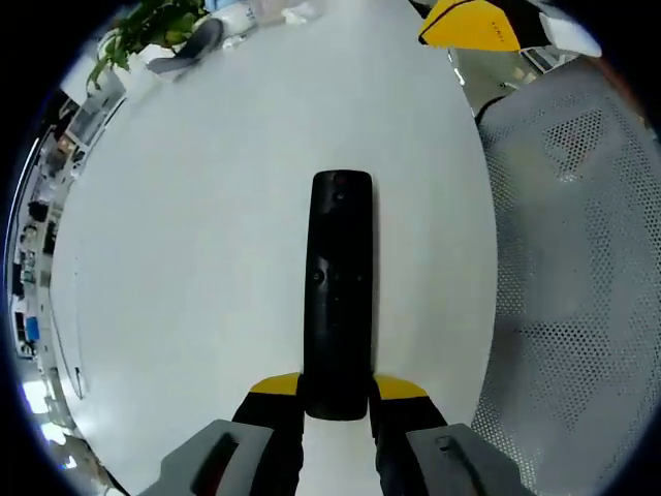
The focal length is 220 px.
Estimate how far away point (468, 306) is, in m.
0.12
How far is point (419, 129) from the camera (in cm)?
14.3
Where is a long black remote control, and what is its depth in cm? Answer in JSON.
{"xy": [336, 377], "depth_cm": 10.2}
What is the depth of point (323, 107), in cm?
15.3
